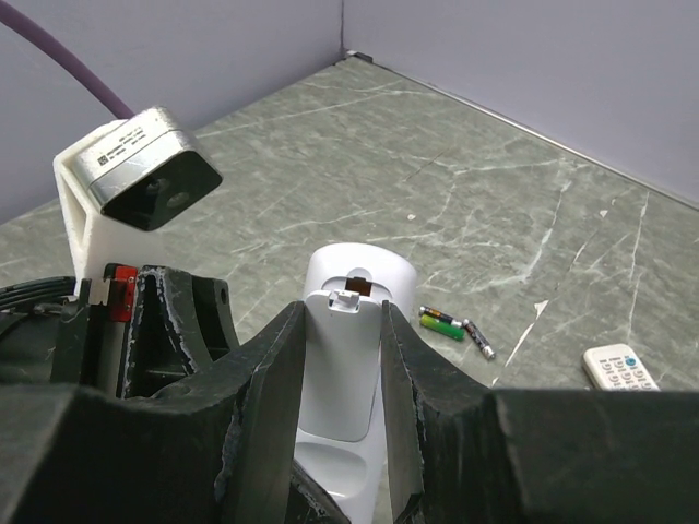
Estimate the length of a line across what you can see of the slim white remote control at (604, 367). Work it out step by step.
Actual size ≈ 5.2 cm
Endpoints: (583, 367), (644, 367)
Size in the image = 644 − 583 = 61 px
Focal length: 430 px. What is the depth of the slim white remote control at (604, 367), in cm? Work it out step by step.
Depth = focal length × actual size ÷ size in the image = 430 × 5.2 ÷ 61 = 36.7 cm
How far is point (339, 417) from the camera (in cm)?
17.0
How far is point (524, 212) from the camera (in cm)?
53.9
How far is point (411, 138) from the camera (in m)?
0.63
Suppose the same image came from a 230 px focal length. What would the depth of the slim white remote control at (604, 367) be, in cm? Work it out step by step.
Depth = focal length × actual size ÷ size in the image = 230 × 5.2 ÷ 61 = 19.6 cm
